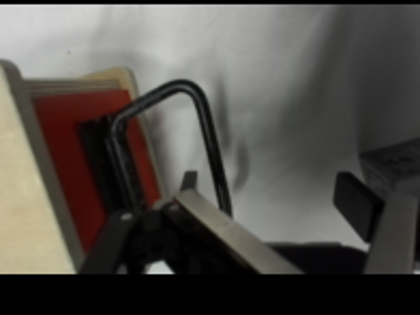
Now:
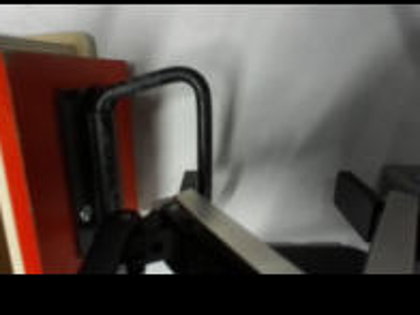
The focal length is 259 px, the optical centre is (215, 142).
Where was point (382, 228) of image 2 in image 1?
on the gripper
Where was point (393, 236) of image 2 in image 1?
on the gripper
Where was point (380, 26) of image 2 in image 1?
out of view
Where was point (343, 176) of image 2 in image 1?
on the gripper
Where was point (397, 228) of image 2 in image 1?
on the gripper
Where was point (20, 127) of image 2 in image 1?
moved
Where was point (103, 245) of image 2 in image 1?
on the gripper
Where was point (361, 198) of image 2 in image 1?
on the gripper
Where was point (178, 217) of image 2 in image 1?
on the gripper
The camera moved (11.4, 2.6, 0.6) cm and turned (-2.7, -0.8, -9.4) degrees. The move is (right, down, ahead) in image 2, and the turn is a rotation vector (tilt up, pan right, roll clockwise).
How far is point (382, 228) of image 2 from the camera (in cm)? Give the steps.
Match in image 1: it moves with the camera, so can't triangulate
Depth ~ 8.6 cm
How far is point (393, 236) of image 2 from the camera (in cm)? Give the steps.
Match in image 1: it moves with the camera, so can't triangulate
Depth ~ 8.2 cm
